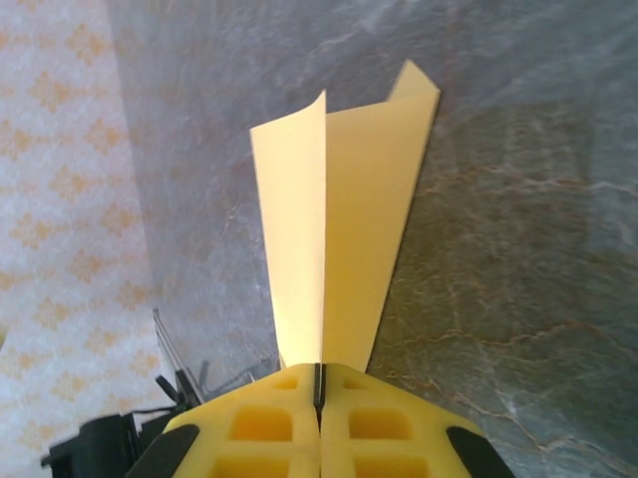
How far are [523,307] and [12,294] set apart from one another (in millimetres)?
761

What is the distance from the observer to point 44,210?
2.034 feet

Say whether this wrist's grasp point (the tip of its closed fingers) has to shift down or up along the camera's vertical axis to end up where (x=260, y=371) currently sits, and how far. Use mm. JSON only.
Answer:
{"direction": "down", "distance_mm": 53}

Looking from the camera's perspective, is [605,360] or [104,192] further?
[104,192]

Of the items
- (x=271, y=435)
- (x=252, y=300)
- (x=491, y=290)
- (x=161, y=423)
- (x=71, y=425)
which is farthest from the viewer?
(x=71, y=425)

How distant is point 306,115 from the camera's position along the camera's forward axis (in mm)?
148

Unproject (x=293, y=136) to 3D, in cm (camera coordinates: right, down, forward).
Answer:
(-1.2, -4.0, 15.8)

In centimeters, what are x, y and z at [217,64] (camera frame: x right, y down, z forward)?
(-5.9, -9.7, 21.9)

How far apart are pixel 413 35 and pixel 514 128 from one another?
38mm

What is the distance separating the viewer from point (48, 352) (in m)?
0.657

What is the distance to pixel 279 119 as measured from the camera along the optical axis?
0.550 ft

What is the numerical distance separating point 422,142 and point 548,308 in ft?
0.163

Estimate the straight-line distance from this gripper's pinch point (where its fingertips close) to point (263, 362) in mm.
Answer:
162

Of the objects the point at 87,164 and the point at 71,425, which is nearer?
the point at 87,164

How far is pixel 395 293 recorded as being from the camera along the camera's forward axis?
0.123 meters

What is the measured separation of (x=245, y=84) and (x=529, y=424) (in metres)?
0.179

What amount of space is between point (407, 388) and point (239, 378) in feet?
0.667

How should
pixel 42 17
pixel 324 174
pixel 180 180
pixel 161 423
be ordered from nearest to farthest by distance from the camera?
1. pixel 324 174
2. pixel 180 180
3. pixel 161 423
4. pixel 42 17

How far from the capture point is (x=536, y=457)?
0.295 ft

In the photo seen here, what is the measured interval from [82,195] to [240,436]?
0.699 meters

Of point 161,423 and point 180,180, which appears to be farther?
point 161,423

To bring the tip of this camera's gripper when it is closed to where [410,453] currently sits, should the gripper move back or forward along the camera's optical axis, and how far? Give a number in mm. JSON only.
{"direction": "back", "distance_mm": 36}

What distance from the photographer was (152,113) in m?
0.407

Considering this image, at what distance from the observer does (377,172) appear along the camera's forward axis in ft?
0.387

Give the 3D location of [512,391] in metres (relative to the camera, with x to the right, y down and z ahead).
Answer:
(0.045, 0.037, 0.092)

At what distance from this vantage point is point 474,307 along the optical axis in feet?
0.321

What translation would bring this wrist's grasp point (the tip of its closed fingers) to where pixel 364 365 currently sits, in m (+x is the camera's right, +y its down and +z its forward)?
(0.015, 0.013, 0.052)
